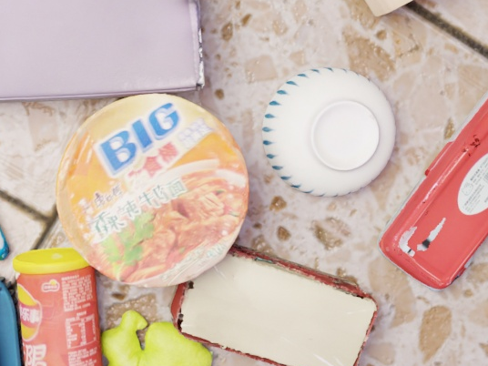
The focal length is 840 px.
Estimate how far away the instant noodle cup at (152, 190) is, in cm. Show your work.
Edge pixels: (56, 190), (249, 190)
Real size ≈ 16.0 cm
Size in the image = 249 - 56 = 193 px
Distance from the camera = focal length · real size / size in the image = 840 · 16.0 / 193 = 69.6 cm
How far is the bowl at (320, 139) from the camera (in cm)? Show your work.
Edge pixels: (261, 132), (396, 132)
Real size ≈ 11.7 cm
Size in the image = 396 - 261 = 135 px
Distance from the camera = focal length · real size / size in the image = 840 · 11.7 / 135 = 72.8 cm
